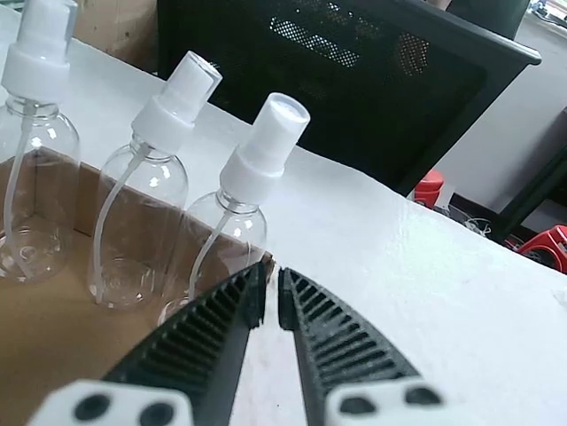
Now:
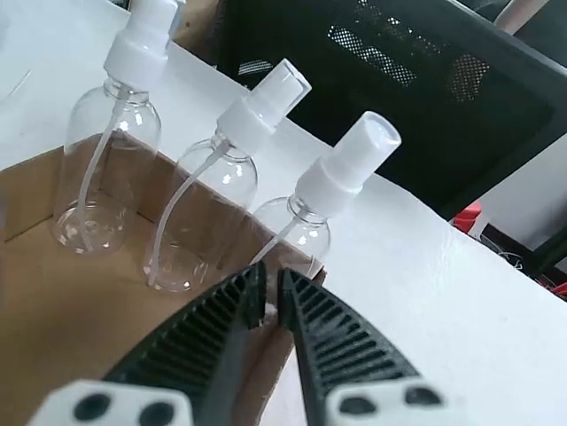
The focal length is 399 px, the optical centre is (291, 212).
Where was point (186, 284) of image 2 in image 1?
[138, 295]
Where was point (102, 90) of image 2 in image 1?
[5, 108]
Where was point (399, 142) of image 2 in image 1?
[308, 120]
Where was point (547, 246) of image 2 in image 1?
[512, 206]
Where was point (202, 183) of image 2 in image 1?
[132, 188]
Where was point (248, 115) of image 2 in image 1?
[162, 114]
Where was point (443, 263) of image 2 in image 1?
[402, 236]
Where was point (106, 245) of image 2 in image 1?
[48, 269]
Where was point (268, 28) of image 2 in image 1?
[202, 27]
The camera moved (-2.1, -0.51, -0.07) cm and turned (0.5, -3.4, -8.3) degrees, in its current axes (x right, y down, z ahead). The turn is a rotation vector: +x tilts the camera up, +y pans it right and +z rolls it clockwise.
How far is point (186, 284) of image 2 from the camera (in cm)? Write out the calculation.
Match in image 1: (138, 295)
Lens distortion: small
Corrected for the turn = (138, 295) rotated by (-0.5, 3.4, 8.3) degrees = (154, 276)
Disparity in x = 154 − 186 = -32 px
Pixels from centre = 154 − 291 = -137 px
Depth = (focal length × move right − pixels from centre × move ahead) ÷ disparity = (399 × (-2.1) − (-137) × (-0.07)) ÷ (-32) = (-837.9 − 9.59) ÷ (-32) = -847.49 ÷ (-32) = 26.5 cm
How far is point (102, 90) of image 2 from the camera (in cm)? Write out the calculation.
Match in image 1: (5, 108)
Lens distortion: small
Corrected for the turn = (5, 108) rotated by (-0.5, 3.4, 8.3) degrees = (57, 79)
Disparity in x = 57 − 102 = -45 px
Pixels from centre = 57 − 291 = -234 px
Depth = (focal length × move right − pixels from centre × move ahead) ÷ disparity = (399 × (-2.1) − (-234) × (-0.07)) ÷ (-45) = (-837.9 − 16.38) ÷ (-45) = -854.28 ÷ (-45) = 19.0 cm
